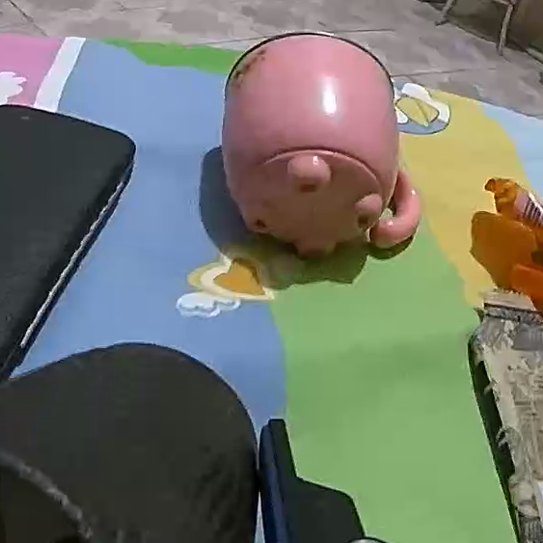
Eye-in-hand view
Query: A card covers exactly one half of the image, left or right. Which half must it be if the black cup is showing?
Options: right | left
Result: right
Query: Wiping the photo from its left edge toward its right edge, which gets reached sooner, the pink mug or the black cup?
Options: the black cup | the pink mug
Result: the black cup
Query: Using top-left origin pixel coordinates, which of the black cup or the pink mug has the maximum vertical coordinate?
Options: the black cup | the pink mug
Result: the black cup
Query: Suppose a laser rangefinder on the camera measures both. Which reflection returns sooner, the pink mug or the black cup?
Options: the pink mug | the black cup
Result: the black cup
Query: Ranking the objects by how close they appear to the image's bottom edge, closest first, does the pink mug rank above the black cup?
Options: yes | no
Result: no
